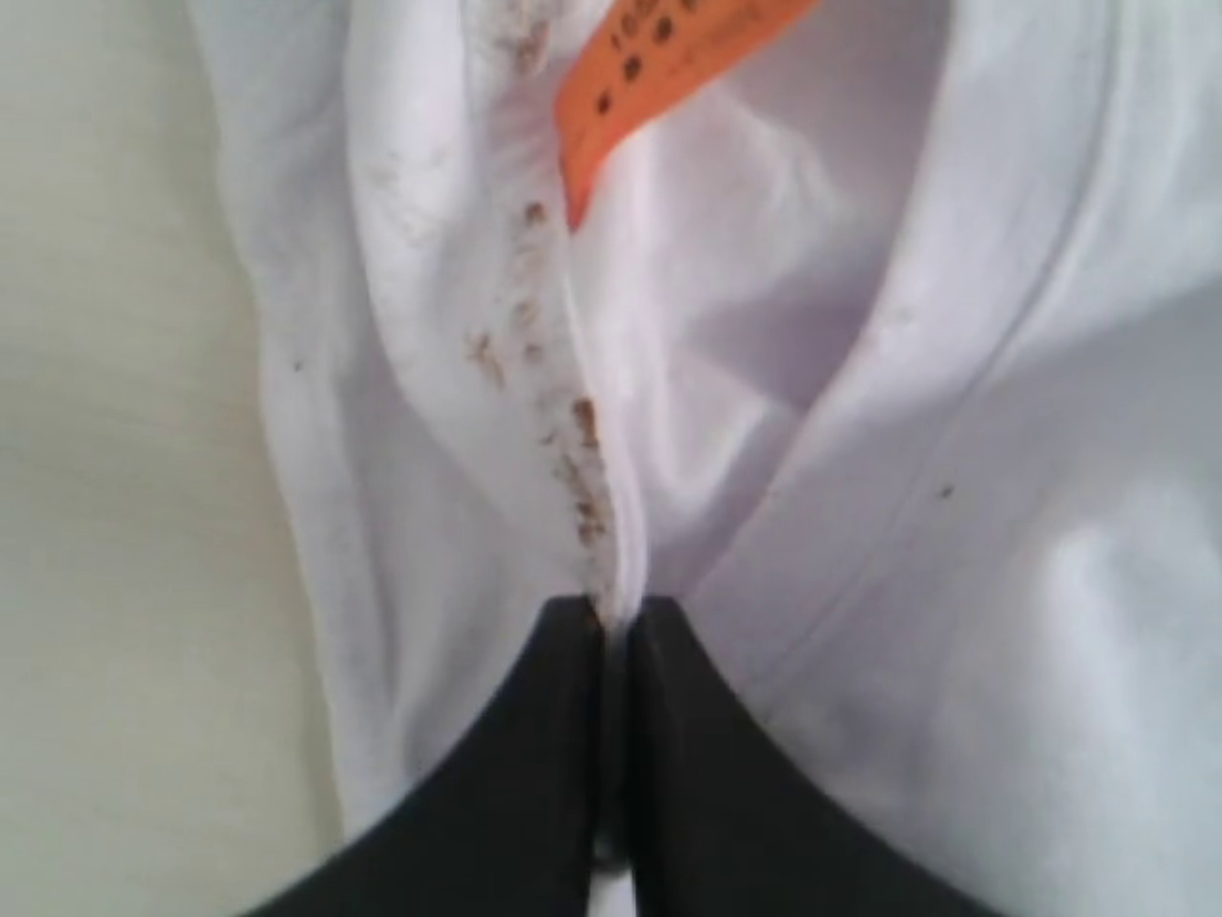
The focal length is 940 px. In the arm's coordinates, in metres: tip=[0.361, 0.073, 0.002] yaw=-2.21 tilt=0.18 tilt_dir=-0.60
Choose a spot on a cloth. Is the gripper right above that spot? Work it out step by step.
Cloth: pixel (863, 358)
Spot straight below the gripper: (619, 597)
Offset right in the image ≈ 0.036 m
Offset up in the image ≈ 0.037 m
Image right, in the arm's axes = (cos(yaw), sin(yaw)) = (cos(-2.21), sin(-2.21)) = (-0.597, -0.803)
Image up, in the arm's axes = (-sin(yaw), cos(yaw)) = (0.803, -0.597)
Move = offset right · image right + offset up · image up = 0.036 · (-0.597, -0.803) + 0.037 · (0.803, -0.597) = (0.008, -0.051) m
Target = tip + move = (0.361, 0.073) + (0.008, -0.051) = (0.369, 0.022) m
Distance to move = √(0.008² + (-0.051)²) = 0.052 m
Lined up (within 0.02 m)? 0.052 ≥ 0.02, so no
